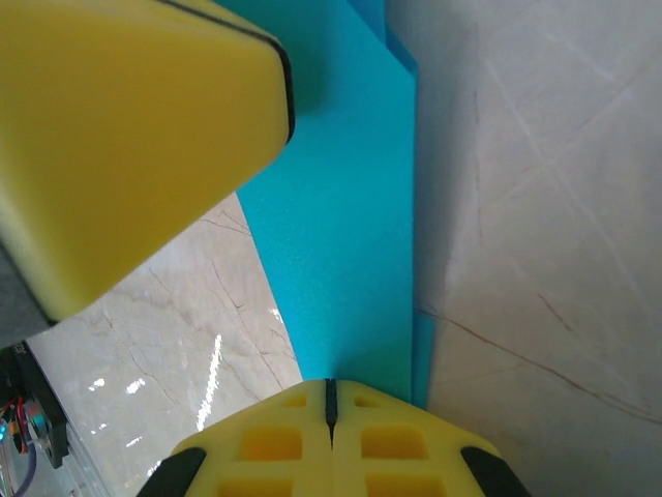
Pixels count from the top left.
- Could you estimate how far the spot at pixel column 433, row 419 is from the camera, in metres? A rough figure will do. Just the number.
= 0.07
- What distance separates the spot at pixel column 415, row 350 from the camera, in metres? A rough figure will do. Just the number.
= 0.08
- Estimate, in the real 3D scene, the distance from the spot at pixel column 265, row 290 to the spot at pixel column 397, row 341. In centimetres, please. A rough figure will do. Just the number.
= 4
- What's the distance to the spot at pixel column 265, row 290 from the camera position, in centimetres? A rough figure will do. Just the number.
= 11
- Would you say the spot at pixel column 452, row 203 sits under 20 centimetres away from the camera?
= yes
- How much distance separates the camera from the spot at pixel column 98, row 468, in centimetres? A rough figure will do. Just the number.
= 27
